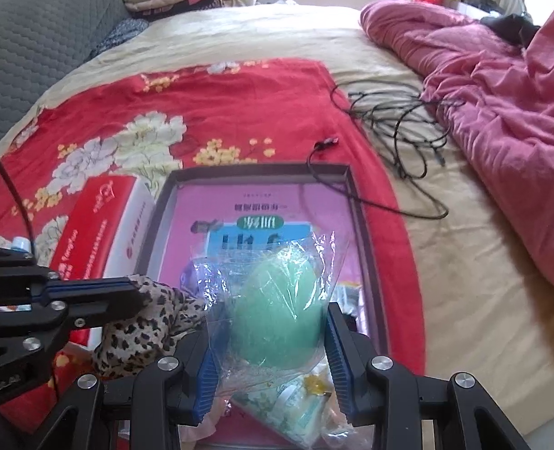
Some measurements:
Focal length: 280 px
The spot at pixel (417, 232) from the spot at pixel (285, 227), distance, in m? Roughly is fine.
I'd say 0.16 metres.
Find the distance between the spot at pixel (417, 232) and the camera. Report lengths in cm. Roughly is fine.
It's 30 centimetres away.
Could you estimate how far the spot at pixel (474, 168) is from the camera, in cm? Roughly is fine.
I'd estimate 37 centimetres.
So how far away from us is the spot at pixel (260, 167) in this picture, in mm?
Approximately 340 millimetres.
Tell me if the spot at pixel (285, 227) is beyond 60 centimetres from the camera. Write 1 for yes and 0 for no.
0
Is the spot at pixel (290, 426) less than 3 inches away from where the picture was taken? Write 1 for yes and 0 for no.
0
